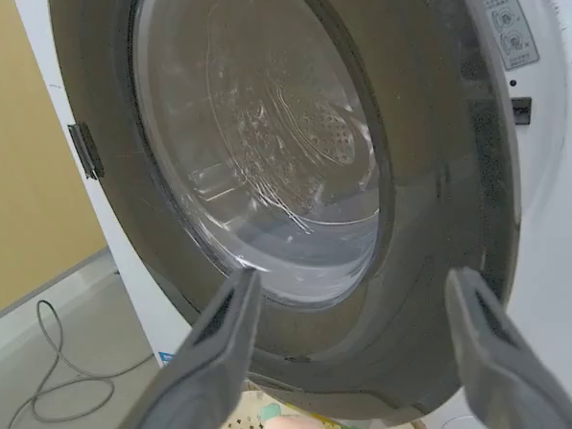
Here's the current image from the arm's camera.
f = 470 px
<question>What's the depth of the spot at <5, 251> in this frame in mm? No need to be exact. Digits only.</question>
<answer>1106</answer>
<question>Determine whether the spot at <55, 54> is located at a distance greater than 900 millimetres from the camera. Write 1 for yes and 0 for no.</question>
<answer>0</answer>
<question>the depth at the spot at <441, 104> in mm? No need to be exact. Digits only.</question>
<answer>217</answer>
<question>distance camera the spot at <530, 372>
Answer in mm. No need to be exact. Digits only.</question>
<answer>74</answer>
<question>Does the spot at <519, 44> appear deeper in the image than the spot at <60, 244>? Write 1 for yes and 0 for no.</question>
<answer>0</answer>
<question>Where along the depth axis is the spot at <547, 157>, counting from the camera in mm? No need to be exact. Digits only.</question>
<answer>362</answer>
